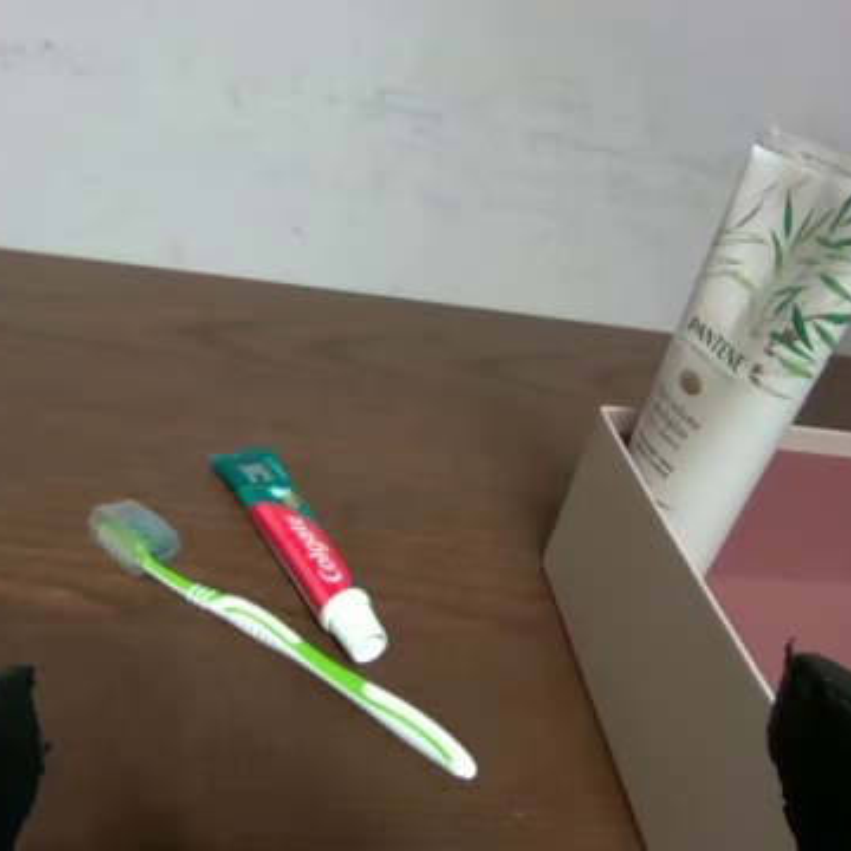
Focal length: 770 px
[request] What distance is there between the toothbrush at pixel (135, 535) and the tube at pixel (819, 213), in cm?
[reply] 28.0
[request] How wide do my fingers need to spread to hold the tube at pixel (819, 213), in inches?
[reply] 2.0
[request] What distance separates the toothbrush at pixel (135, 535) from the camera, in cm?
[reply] 32.4
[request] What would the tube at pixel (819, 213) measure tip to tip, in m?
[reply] 0.127
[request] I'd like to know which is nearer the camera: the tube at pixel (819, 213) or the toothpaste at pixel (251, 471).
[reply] tube
